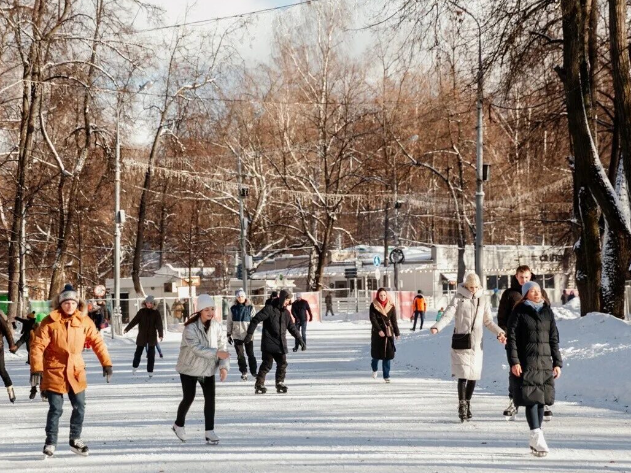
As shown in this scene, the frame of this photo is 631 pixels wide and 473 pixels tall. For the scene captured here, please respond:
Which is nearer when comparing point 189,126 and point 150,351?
point 150,351

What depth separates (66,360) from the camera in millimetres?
10340

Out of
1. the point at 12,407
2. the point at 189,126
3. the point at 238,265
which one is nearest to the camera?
the point at 12,407

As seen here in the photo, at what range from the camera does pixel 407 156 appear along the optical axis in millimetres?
51761

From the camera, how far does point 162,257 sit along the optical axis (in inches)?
2867

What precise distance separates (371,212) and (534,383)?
178ft

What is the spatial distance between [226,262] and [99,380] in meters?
50.2

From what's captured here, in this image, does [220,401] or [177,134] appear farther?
[177,134]

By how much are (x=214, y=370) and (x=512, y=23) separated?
11093 mm

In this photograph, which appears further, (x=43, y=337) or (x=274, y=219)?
(x=274, y=219)

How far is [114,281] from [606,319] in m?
23.5

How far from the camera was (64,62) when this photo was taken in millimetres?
33746

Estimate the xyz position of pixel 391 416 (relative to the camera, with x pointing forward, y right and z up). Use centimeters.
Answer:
(1306, 90, -214)

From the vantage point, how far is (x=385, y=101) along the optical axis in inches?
2103

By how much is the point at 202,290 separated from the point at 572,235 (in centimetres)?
3721

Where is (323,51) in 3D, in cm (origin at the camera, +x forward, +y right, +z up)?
(5084, 35, 854)

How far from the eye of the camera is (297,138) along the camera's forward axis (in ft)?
179

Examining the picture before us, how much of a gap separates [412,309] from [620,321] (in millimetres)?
34743

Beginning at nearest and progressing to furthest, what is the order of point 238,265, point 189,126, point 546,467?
point 546,467
point 189,126
point 238,265

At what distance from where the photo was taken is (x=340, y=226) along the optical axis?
229 ft

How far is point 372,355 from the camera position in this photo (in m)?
19.0

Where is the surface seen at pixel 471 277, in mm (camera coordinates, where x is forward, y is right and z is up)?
(13275, 1867, -494)

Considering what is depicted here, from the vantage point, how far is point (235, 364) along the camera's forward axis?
985 inches
